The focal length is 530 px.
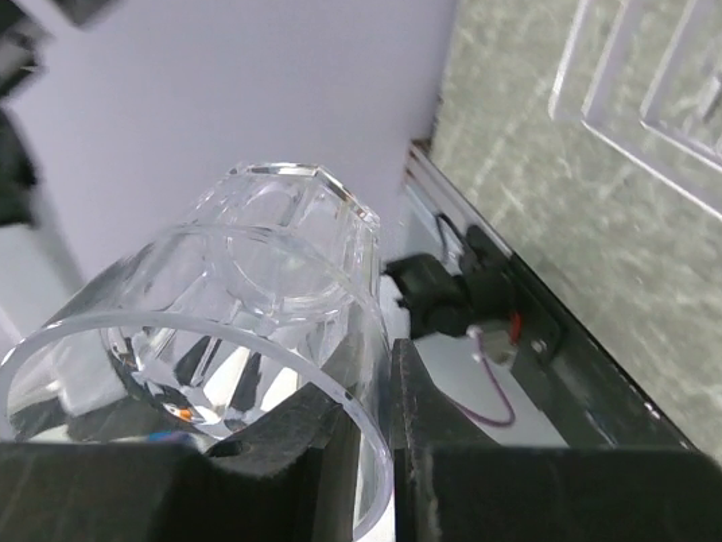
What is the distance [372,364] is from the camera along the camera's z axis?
12.3cm

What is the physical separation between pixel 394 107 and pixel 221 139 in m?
0.241

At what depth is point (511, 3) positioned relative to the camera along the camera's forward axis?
1.776 feet

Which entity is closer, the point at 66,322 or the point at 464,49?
the point at 66,322

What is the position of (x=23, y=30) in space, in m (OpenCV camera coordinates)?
(-0.142, -0.101, 0.233)

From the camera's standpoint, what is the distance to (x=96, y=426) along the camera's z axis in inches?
5.06

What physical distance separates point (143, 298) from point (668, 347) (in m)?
0.433

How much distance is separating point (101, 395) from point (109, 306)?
0.153ft

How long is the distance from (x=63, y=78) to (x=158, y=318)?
61.4cm

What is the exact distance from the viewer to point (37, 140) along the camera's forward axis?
2.035ft

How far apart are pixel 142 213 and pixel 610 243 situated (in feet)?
1.897

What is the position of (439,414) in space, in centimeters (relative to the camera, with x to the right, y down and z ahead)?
(1.3, 2.4, 8.6)

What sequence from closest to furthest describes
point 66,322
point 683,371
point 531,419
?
point 66,322, point 683,371, point 531,419

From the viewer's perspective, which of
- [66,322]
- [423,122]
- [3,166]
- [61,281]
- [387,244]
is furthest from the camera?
[387,244]

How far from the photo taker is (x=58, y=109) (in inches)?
23.96

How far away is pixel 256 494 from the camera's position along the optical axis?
1.70 inches

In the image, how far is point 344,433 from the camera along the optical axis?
0.082 metres

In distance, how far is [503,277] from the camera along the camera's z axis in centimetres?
59.1

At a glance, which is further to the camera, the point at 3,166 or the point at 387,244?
the point at 387,244

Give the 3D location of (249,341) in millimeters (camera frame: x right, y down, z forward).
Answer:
(-19, 12, 92)

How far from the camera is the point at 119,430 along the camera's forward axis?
0.134 metres

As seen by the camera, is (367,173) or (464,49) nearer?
(464,49)

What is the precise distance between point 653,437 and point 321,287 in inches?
17.10
